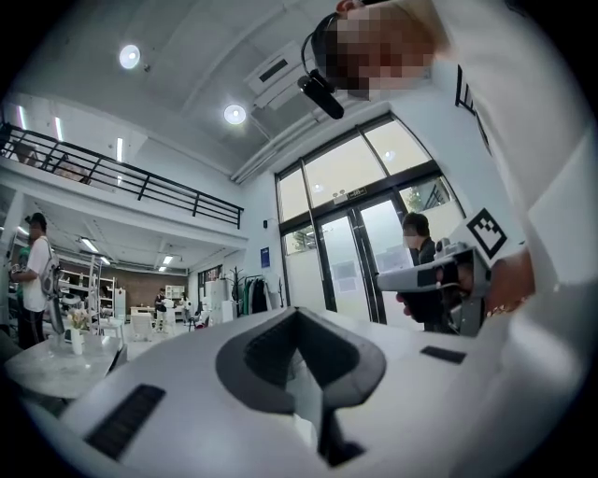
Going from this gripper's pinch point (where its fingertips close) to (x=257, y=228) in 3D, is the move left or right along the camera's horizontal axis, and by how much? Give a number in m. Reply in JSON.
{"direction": "left", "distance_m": 1.093}

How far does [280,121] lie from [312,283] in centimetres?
425.0

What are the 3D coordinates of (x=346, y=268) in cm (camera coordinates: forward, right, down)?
(243.8, 84.8, 52.4)

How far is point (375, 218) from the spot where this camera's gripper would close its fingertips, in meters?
2.604

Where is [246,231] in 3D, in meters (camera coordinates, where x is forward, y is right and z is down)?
(3.865, -1.497, -0.210)

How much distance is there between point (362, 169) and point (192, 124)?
16.070 ft

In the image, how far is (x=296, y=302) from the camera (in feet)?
9.450

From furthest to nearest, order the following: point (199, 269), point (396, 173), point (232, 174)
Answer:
point (199, 269)
point (232, 174)
point (396, 173)

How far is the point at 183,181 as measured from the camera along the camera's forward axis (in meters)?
2.850

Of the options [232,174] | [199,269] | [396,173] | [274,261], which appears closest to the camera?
[396,173]

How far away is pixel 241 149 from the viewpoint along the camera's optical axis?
13.698 feet

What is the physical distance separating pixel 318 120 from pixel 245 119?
212.1 cm

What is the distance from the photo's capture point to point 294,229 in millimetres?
3266

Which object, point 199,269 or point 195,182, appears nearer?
point 195,182

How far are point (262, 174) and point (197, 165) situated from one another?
1943mm

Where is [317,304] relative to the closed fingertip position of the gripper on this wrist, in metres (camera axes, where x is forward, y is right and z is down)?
(2.510, 0.351, 1.239)

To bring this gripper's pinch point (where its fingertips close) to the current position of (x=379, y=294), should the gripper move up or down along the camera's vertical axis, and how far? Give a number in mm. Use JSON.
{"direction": "down", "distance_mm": 838}

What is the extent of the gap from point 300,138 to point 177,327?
27.122 ft

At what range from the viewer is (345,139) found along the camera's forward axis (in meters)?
3.014

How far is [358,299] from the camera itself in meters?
2.205

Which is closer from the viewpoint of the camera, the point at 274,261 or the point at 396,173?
the point at 396,173

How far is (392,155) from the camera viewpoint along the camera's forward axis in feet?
7.549

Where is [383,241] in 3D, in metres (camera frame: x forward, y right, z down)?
(2.160, 1.416, 0.033)

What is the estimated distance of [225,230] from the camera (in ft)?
10.651

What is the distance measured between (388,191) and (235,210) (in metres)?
3.976

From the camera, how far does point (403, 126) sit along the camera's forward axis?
7.158 feet
